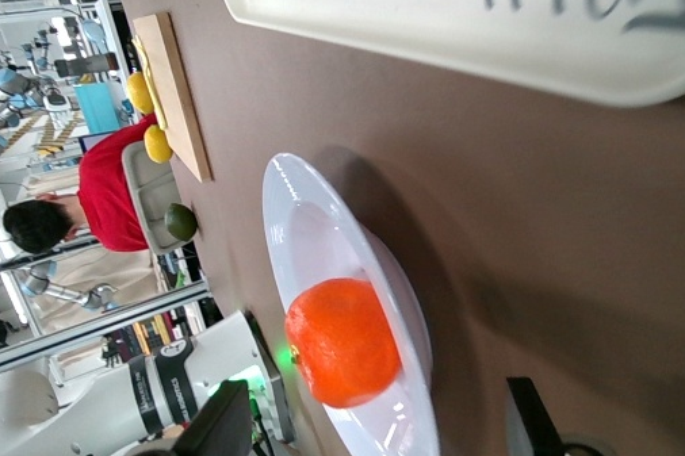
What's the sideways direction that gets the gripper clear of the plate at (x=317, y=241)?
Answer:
right
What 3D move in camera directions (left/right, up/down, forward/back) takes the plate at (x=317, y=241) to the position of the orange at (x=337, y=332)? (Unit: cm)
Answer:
right by 2.5, down by 3.9, back by 8.4
